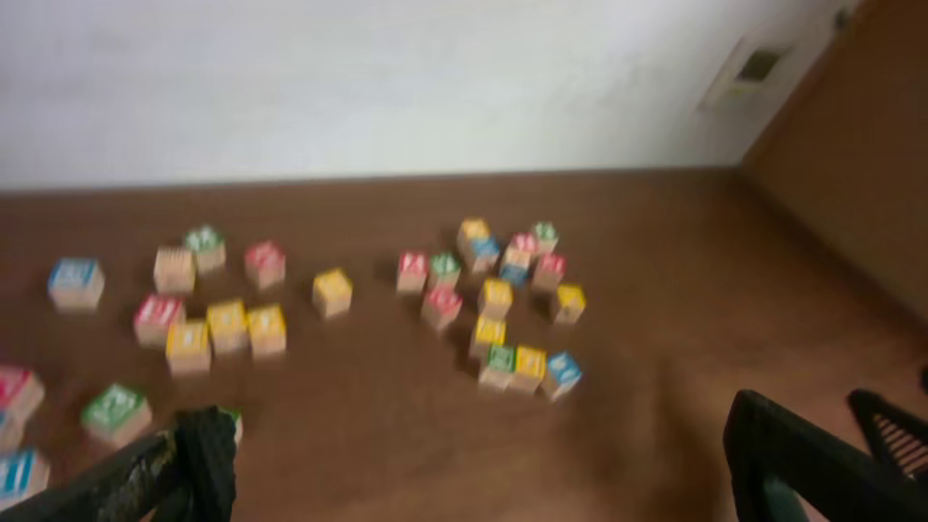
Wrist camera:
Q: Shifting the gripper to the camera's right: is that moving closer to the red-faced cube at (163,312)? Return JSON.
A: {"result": "no"}
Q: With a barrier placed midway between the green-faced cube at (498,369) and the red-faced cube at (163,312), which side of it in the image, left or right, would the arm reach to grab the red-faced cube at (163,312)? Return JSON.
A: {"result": "left"}
